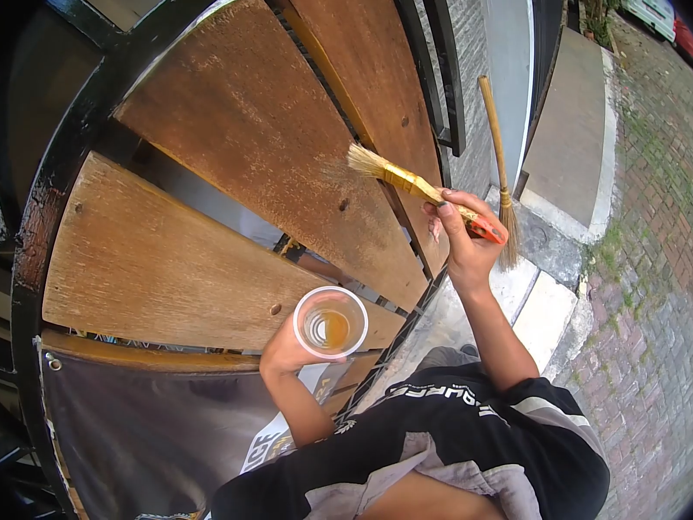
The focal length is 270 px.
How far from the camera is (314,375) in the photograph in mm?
585

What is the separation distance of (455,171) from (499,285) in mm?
798

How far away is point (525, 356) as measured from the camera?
307 mm

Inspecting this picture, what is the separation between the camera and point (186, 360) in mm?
264

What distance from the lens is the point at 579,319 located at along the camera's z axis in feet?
3.628

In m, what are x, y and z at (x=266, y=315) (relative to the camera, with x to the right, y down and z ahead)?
(-0.106, 0.073, 0.337)

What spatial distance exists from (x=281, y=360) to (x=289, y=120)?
0.952 feet

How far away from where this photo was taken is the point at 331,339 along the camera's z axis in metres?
0.397

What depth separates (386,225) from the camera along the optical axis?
1.570 ft

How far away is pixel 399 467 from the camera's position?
0.533ft

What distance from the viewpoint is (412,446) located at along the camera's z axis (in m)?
0.197

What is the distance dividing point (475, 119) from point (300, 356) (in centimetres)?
94.5

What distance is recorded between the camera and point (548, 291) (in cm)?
120.3

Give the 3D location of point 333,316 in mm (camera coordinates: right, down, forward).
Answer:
(-20, 87, 405)

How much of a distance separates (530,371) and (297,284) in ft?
1.202

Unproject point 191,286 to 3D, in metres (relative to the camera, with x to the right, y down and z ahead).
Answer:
(-0.149, 0.024, 0.224)
